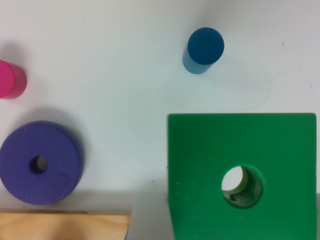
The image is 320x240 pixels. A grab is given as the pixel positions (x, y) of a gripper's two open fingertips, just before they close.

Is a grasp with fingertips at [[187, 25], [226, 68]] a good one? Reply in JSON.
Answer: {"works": true}

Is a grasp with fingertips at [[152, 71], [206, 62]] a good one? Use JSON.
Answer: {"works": false, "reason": "finger_hits_object"}

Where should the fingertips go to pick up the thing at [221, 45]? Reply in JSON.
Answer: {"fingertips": [[177, 35], [224, 70]]}

